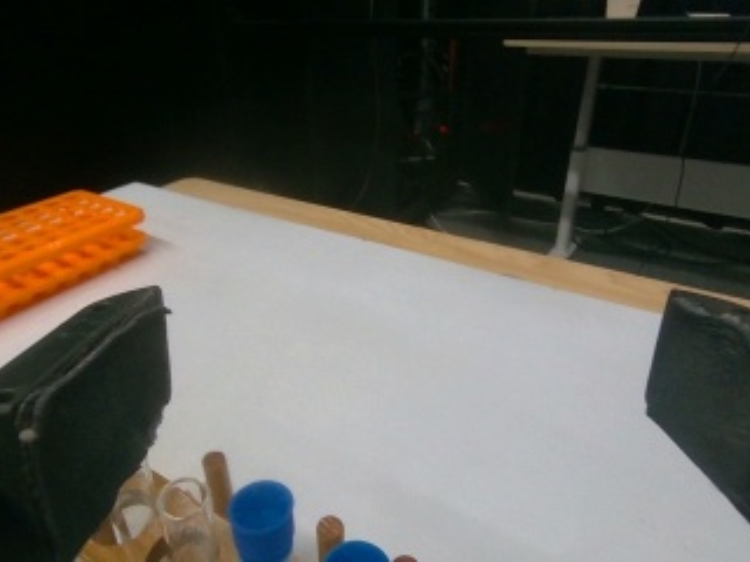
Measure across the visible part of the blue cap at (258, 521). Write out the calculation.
Actual span ≈ 1.5 cm
Edges: (230, 521), (294, 521)
Span in the image = 294 − 230 = 64 px
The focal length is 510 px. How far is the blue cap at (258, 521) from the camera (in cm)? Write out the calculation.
Depth = focal length × actual span / span in the image = 510 × 1.5 / 64 = 12.0 cm
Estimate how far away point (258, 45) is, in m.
1.581
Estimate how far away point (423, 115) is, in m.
2.087
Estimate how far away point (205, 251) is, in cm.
53.8
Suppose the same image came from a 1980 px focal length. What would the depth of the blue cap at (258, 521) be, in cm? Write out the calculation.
Depth = focal length × actual span / span in the image = 1980 × 1.5 / 64 = 46.4 cm
